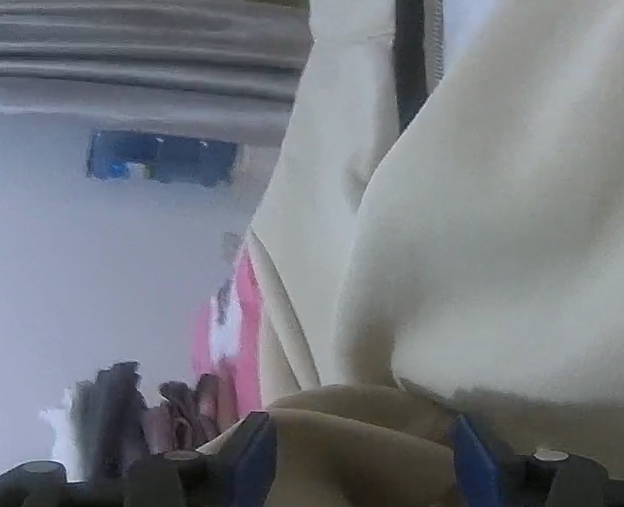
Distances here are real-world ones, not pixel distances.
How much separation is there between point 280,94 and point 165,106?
26.6 cm

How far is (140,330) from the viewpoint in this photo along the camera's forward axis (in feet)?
4.804

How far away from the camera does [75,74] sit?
1371 mm

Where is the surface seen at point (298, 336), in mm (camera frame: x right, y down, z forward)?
(-7, 43, 338)

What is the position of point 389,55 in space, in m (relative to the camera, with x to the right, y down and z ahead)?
(0.032, -0.084, 0.264)

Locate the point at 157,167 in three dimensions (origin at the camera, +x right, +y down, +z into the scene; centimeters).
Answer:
(-36.8, -20.3, 149.8)

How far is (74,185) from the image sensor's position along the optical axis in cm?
151.4

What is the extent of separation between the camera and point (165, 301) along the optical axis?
59.18 inches

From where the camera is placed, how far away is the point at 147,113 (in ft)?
4.589

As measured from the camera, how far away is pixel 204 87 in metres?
1.433

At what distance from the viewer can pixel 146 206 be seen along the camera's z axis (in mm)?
1553

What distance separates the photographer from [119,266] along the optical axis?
149.3 cm

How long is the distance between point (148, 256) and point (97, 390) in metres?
0.954

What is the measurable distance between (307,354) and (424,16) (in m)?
0.175

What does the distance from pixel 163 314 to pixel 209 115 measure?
46.9 cm

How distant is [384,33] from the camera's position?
27.1 cm
